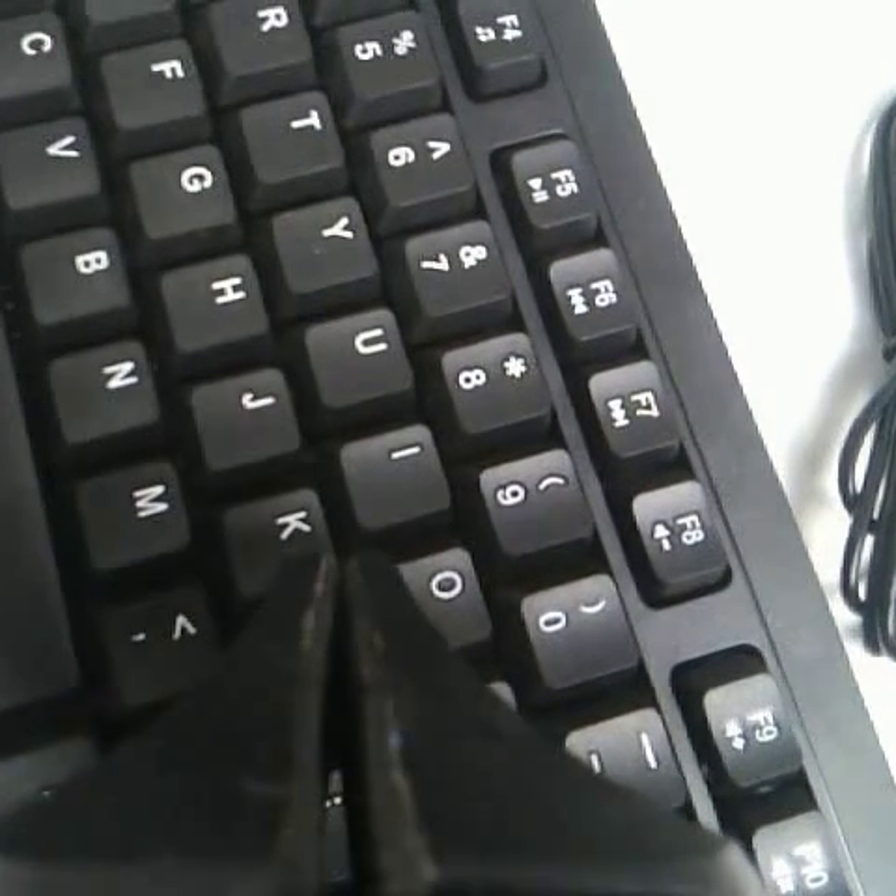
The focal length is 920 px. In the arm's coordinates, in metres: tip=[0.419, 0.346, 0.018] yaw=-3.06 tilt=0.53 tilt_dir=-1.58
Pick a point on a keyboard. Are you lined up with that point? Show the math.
Keyboard: pixel (206, 294)
Spot straight below the gripper: (332, 662)
Gap right in the picture ≈ -0.021 m
Gap up in the picture ≈ 0.054 m
Picture right, in the arm's axes = (cos(yaw), sin(yaw)) = (cos(-3.06), sin(-3.06)) = (-0.997, -0.082)
Picture up, in the arm's axes = (-sin(yaw), cos(yaw)) = (0.082, -0.997)
Move = gap right × picture right + gap up × picture up = -0.021 × (-0.997, -0.082) + 0.054 × (0.082, -0.997) = (0.025, -0.052) m
Target = tip + move = (0.419, 0.346) + (0.025, -0.052) = (0.444, 0.294) m
Length of the move = √(0.025² + (-0.052)²) = 0.058 m
Lined up (within 0.02 m)? 0.058 ≥ 0.02, so no
